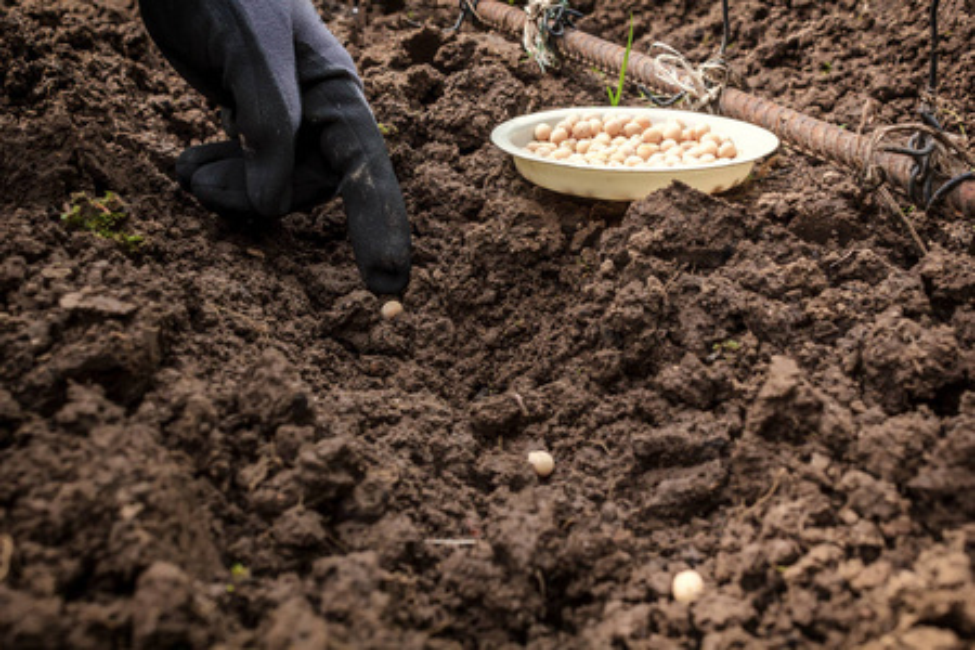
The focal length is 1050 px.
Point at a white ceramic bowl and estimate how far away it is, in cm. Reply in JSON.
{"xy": [631, 176], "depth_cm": 44.6}
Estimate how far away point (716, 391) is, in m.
0.375
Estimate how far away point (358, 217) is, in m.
0.456
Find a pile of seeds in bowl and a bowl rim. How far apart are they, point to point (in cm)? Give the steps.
Pile of seeds in bowl: at (629, 141), depth ≈ 49.6 cm
Bowl rim: at (687, 115), depth ≈ 51.3 cm
Offset in the image plane ≈ 3.4 cm
Depth offset = 51.3 − 49.6 = 1.7 cm
Distance = √(offset in the image plane² + depth offset²) = √(3.4² + 1.7²) = 3.8 cm
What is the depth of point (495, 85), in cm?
55.4
